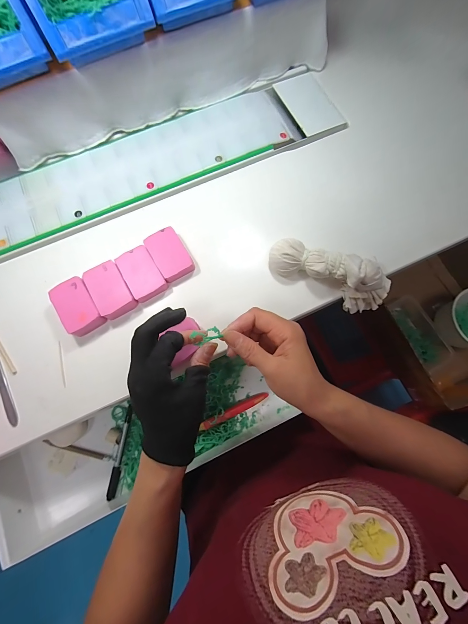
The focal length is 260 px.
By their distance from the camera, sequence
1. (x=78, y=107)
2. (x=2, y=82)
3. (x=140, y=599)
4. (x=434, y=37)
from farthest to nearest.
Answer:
(x=434, y=37) > (x=78, y=107) > (x=2, y=82) > (x=140, y=599)

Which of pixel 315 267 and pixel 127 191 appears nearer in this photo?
pixel 315 267

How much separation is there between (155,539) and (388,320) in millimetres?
521

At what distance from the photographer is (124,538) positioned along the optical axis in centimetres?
24.1

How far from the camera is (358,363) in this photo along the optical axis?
2.966ft

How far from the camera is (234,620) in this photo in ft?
0.521

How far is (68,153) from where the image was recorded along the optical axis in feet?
1.338

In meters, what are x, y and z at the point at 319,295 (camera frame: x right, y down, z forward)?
(0.121, -0.023, 0.361)

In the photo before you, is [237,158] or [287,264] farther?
[237,158]

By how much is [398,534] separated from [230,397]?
28.3 centimetres

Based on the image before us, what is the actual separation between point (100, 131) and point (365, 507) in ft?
1.894

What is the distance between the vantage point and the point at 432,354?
1.908 feet

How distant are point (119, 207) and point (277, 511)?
1.412ft

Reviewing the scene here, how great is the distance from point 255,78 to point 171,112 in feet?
0.535

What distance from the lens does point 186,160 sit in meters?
0.406

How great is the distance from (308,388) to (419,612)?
0.138m

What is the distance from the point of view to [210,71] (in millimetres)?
394

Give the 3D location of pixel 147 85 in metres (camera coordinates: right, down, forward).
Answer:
(-0.128, -0.335, 0.380)

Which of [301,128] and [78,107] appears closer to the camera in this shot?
[78,107]

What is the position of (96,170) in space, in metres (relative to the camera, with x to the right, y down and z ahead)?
(-0.215, -0.220, 0.400)

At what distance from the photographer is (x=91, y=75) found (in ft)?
1.127

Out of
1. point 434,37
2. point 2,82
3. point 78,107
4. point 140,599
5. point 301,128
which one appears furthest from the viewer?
point 434,37

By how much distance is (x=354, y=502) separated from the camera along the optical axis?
20.7 cm
